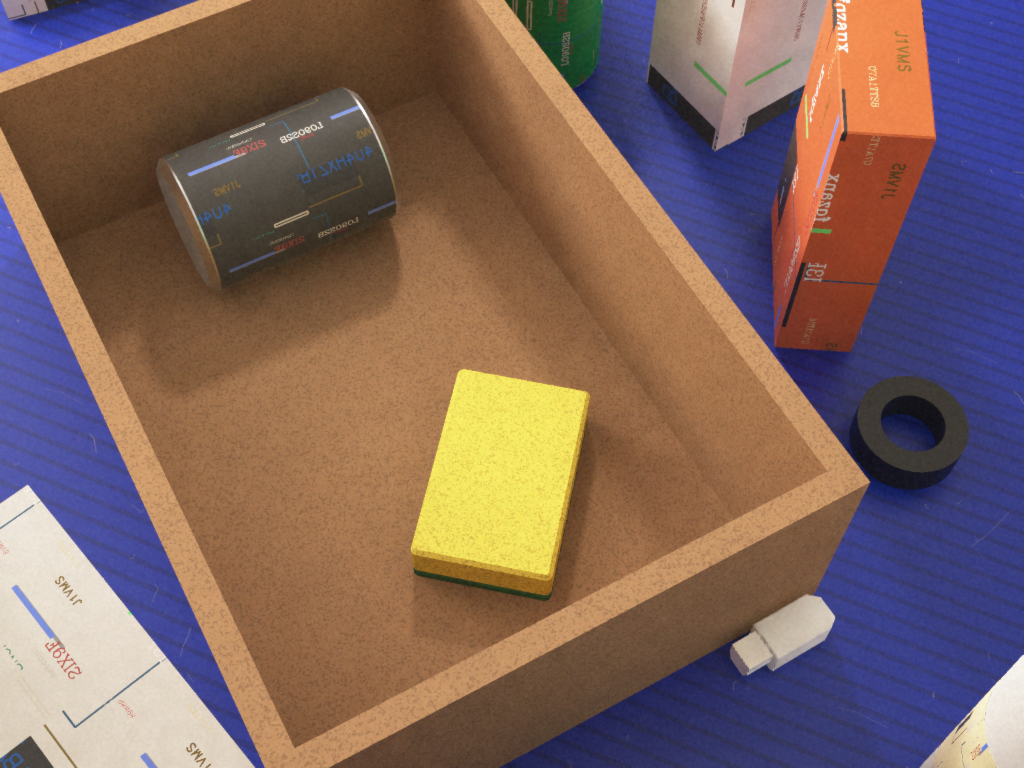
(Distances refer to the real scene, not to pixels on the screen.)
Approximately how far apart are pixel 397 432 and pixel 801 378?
21.2 centimetres

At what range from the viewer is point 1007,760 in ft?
1.64

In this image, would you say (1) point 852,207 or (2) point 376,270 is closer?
(1) point 852,207

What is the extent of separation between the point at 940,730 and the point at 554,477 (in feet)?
0.69

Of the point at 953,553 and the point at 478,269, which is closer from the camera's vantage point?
the point at 953,553

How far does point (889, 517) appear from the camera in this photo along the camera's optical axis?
68.8cm

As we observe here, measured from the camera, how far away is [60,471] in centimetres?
69.8

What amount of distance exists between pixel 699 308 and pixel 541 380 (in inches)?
5.24

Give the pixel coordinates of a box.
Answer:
(850, 169)

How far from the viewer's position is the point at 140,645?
2.138 feet

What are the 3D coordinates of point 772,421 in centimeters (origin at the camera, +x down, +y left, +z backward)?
(1.6, -11.1, -59.4)

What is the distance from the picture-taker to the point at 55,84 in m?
0.68

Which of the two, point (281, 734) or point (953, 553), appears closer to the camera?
point (281, 734)

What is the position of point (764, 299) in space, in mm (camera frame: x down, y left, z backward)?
(-46, -136, -755)

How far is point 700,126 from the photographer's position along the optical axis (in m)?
0.81

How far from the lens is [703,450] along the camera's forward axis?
2.234 feet

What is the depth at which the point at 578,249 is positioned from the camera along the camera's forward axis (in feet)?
2.36

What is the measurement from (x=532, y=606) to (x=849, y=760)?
0.16 meters
